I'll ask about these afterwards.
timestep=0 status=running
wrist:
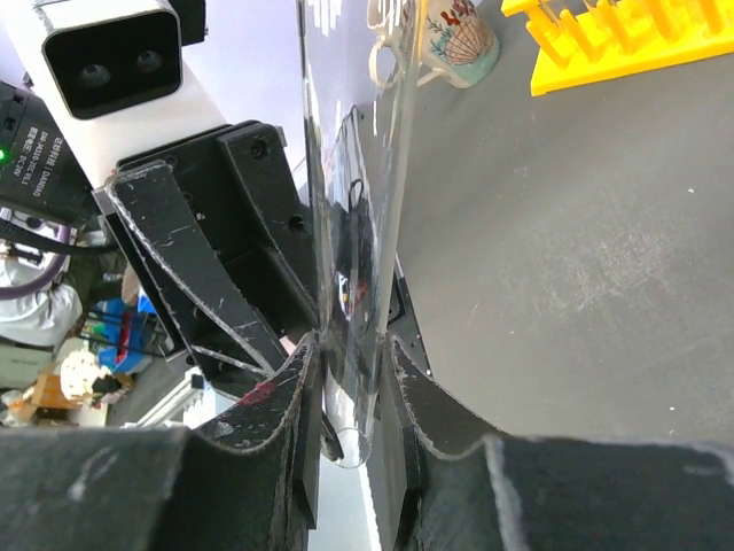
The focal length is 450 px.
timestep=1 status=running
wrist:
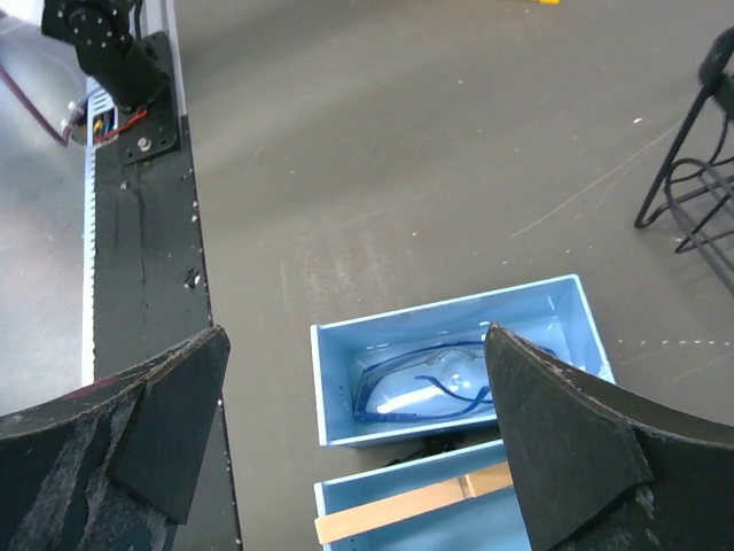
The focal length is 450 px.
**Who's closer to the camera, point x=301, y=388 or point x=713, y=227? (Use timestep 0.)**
Point x=301, y=388

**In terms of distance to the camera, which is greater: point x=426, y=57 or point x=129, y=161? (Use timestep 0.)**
Point x=426, y=57

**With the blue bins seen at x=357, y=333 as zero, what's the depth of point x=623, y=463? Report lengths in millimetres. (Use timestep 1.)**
-235 mm

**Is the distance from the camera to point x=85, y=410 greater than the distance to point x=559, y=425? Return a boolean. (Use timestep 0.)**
True

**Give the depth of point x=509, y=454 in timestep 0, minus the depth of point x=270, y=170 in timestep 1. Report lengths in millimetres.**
-415 mm

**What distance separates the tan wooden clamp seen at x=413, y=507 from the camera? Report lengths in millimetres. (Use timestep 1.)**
248 mm

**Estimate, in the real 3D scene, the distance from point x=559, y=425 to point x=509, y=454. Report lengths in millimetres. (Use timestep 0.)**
387 mm

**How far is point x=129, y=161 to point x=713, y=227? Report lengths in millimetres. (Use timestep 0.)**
384 mm

